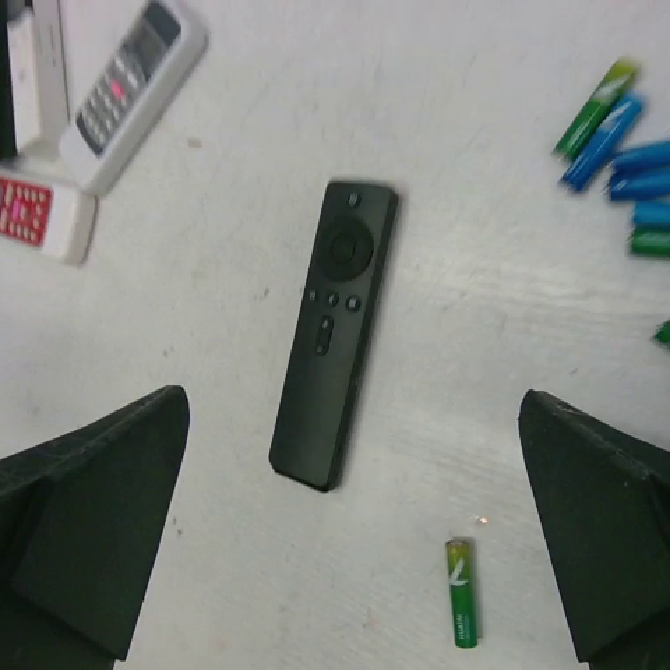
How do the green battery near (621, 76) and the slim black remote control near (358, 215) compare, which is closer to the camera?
The green battery

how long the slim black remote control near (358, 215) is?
151 millimetres

